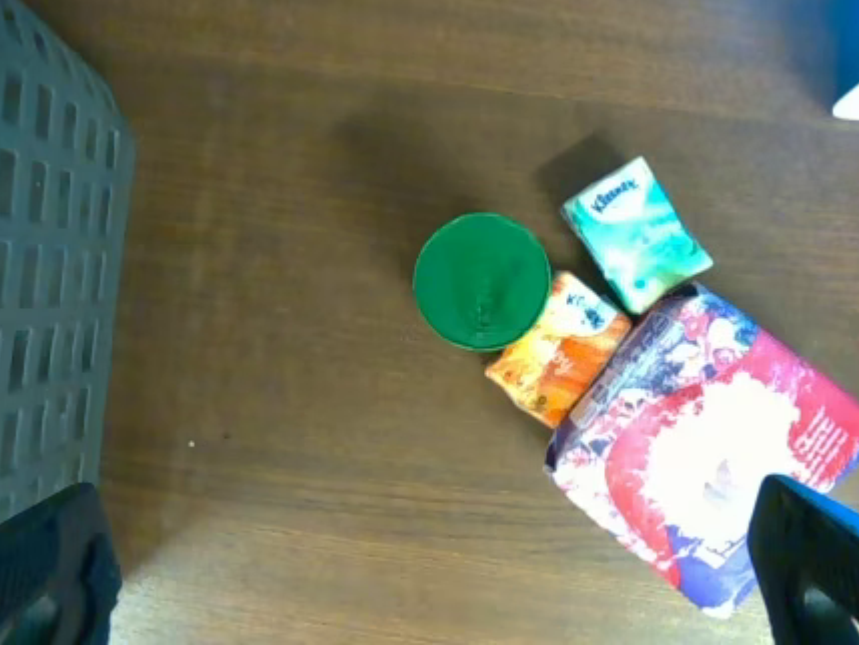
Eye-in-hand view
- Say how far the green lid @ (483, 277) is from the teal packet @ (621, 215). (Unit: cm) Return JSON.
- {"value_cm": 10.2}
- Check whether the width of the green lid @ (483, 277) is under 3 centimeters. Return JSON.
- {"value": false}
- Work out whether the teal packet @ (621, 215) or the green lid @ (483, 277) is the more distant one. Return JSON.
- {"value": "teal packet"}
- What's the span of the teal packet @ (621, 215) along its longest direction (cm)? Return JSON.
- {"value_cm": 7.1}
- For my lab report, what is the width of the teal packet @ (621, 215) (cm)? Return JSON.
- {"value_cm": 5.0}
